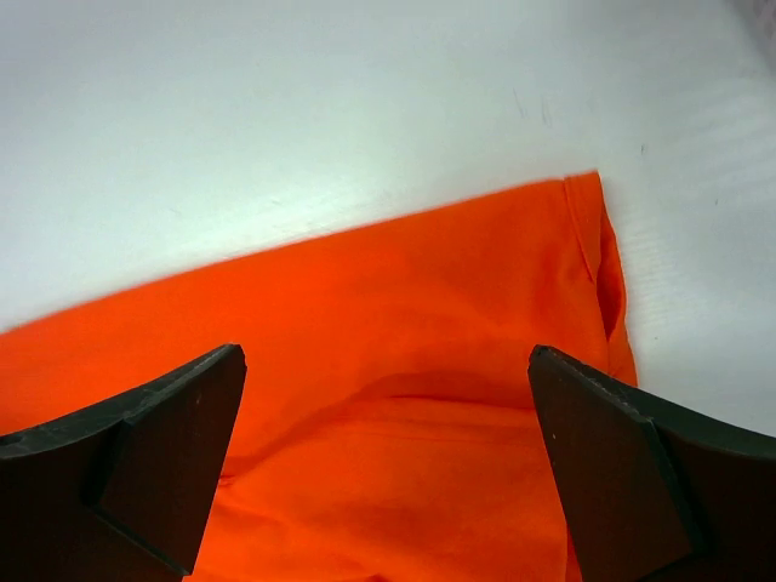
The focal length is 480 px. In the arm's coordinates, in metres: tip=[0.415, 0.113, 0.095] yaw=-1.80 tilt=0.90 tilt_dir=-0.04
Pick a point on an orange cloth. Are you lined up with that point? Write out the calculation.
Orange cloth: at (386, 460)
Going straight down, the gripper lands at: (429, 334)
Offset right in the picture ≈ -0.020 m
Offset up in the picture ≈ -0.061 m
Picture right, in the arm's axes = (cos(yaw), sin(yaw)) = (cos(-1.80), sin(-1.80)) = (-0.227, -0.974)
Picture up, in the arm's axes = (-sin(yaw), cos(yaw)) = (0.974, -0.227)
Move = offset right * picture right + offset up * picture up = -0.020 * (-0.227, -0.974) + (-0.061) * (0.974, -0.227) = (-0.055, 0.033) m
Target = tip + move = (0.415, 0.113) + (-0.055, 0.033) = (0.360, 0.146) m
Length of the move = sqrt((-0.055)^2 + 0.033^2) = 0.064 m
Lined up (within 0.02 m)? 0.064 >= 0.02, so no
